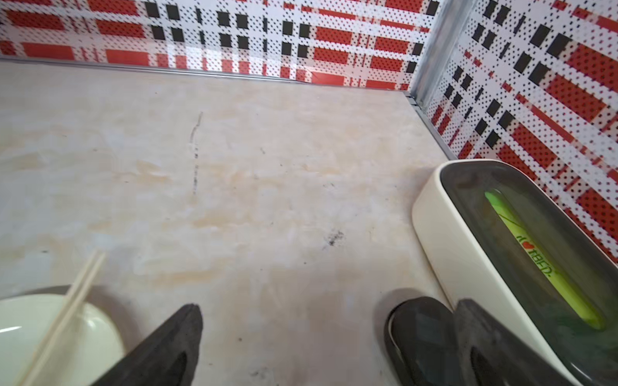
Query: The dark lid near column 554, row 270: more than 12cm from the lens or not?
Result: Yes.
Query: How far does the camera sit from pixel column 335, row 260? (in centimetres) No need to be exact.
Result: 27cm, roughly.
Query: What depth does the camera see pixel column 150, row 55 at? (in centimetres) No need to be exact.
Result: Roughly 46cm.
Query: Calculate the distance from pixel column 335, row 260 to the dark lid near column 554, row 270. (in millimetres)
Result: Estimated: 187mm.
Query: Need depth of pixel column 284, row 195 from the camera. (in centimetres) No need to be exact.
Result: The depth is 32cm.
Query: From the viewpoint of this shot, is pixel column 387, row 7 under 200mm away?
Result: No.
